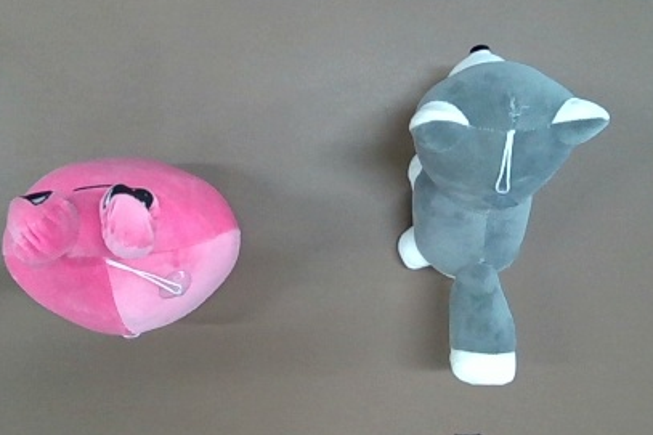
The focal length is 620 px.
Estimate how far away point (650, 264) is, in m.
0.604
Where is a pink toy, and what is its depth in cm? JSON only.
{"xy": [121, 244], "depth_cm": 40.9}
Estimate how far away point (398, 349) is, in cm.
61.1
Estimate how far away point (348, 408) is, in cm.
61.6
